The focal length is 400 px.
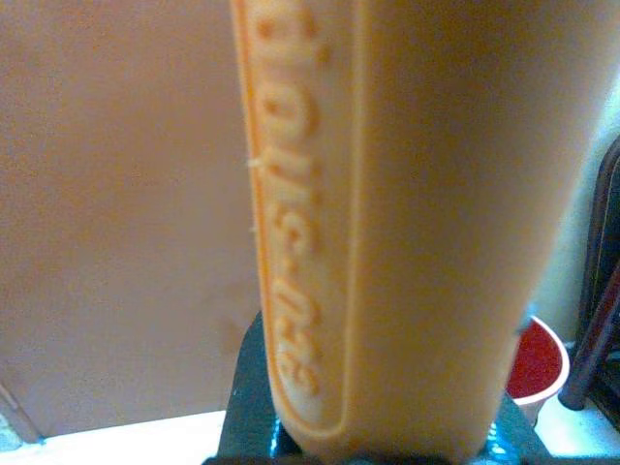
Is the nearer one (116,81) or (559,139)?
(559,139)

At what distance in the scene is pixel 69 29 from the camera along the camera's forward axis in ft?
1.71

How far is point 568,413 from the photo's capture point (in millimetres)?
916

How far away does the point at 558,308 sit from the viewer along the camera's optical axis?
904 mm

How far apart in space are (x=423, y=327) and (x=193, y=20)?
59.4cm

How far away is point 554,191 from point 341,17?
0.03m

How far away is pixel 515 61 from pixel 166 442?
40.95 inches

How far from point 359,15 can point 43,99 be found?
2.195ft

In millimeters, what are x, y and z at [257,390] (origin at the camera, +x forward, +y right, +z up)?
(74, -11, -30)

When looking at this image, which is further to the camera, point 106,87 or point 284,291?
point 106,87

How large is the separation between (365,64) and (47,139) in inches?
27.17

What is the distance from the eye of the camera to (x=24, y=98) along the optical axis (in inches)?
21.82

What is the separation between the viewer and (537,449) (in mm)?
62

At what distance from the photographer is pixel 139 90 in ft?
1.87

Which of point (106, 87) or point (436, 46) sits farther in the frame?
point (106, 87)

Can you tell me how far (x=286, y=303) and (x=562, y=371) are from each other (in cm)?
77.8

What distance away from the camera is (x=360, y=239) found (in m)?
0.05

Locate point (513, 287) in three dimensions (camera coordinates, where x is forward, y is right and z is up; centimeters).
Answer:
(5.4, 2.7, -0.8)

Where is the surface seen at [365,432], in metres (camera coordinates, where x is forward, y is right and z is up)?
(0.062, 0.008, -0.032)

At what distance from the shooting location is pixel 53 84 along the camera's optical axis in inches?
21.67

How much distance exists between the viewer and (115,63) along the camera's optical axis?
1.795 feet
